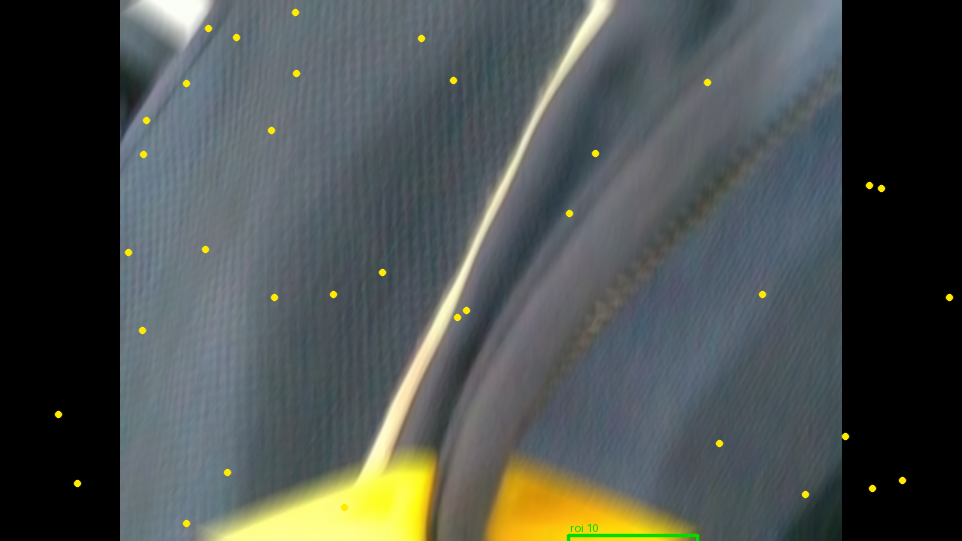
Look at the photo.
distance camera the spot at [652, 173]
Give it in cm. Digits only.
6.5
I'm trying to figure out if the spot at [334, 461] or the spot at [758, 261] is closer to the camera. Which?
spot at [334, 461]
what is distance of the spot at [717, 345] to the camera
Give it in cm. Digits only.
14.8
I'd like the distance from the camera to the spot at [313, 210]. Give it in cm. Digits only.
13.0
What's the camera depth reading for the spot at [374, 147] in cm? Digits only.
13.1
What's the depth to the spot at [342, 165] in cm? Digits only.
13.1
